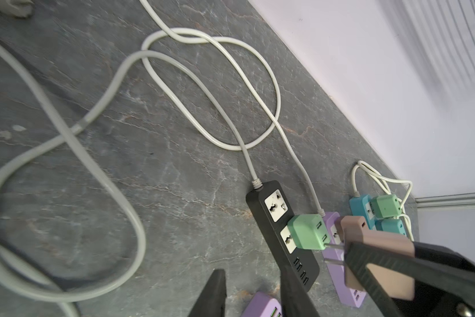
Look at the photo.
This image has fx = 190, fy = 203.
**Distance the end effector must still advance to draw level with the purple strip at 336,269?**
177 mm

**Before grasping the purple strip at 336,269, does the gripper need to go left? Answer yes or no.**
no

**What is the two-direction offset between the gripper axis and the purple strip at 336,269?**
161 mm right; 224 mm down

